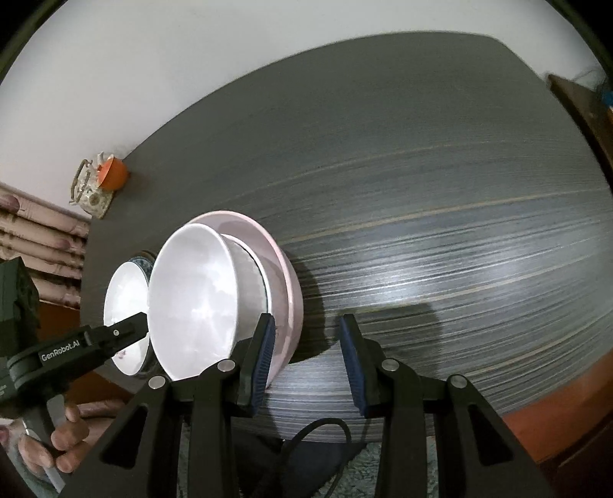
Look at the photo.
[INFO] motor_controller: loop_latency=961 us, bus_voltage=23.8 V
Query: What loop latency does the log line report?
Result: The log line reports a loop latency of 961 us.
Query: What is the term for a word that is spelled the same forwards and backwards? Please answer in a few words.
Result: A palindrome
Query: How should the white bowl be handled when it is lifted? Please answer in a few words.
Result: Gently, gripping it by the rim
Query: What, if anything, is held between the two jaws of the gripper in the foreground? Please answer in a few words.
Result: Nothing; the jaws are open
Query: ok so the orange cup at <112, 173> and the surface at <291, 79>, which one is further away from the camera in this shot
Result: The orange cup at <112, 173>.
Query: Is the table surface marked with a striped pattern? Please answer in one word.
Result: Yes
